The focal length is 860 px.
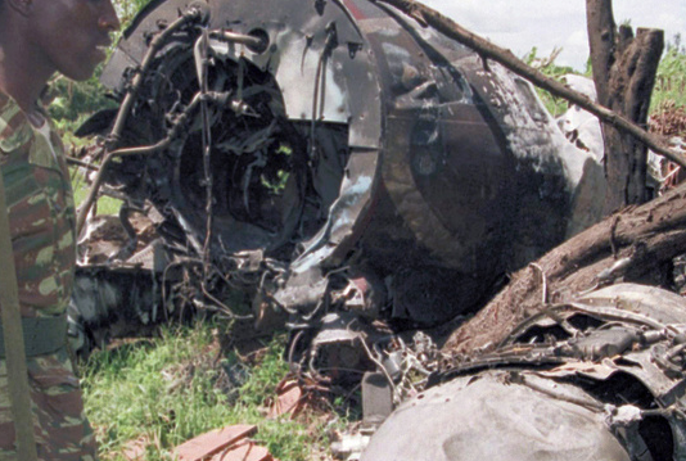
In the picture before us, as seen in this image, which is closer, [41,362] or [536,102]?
[41,362]

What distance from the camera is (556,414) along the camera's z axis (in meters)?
2.54

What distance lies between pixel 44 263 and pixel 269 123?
3.32 metres

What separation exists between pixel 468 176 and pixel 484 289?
0.66 metres

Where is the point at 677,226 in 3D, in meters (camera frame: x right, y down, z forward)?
(1.38, -0.01, 3.69)

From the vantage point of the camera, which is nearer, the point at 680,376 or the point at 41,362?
the point at 41,362

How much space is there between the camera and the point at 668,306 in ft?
10.6

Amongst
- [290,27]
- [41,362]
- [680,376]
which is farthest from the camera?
[290,27]

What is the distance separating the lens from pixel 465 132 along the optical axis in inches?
170

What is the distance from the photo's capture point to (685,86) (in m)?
12.7

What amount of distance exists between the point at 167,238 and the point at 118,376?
915 mm

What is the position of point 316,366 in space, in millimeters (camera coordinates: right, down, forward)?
(-128, 658, 4142)

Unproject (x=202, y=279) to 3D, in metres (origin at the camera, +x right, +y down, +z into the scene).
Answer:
(-0.80, 0.28, 4.83)

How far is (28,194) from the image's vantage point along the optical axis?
1556 millimetres

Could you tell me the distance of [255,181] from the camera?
5.26m

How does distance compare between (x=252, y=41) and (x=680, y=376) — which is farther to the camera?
(x=252, y=41)

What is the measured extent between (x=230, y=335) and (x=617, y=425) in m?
2.62

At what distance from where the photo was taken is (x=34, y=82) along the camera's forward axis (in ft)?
5.32

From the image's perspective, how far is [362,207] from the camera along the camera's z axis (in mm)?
3989

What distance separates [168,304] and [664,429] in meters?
2.99

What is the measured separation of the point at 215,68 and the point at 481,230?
1699 millimetres

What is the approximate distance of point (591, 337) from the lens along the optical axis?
298 centimetres

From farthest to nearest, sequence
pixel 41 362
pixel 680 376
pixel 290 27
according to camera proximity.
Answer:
1. pixel 290 27
2. pixel 680 376
3. pixel 41 362
